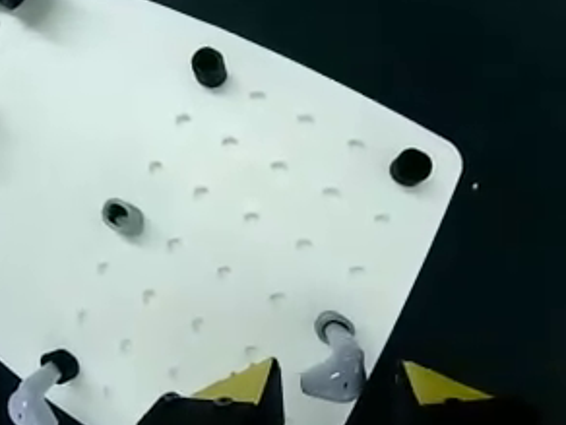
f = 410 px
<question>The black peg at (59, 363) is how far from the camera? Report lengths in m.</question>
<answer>0.122</answer>
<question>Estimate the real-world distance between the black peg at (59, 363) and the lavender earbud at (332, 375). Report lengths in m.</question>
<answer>0.096</answer>
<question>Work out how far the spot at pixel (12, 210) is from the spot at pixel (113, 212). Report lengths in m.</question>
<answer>0.053</answer>
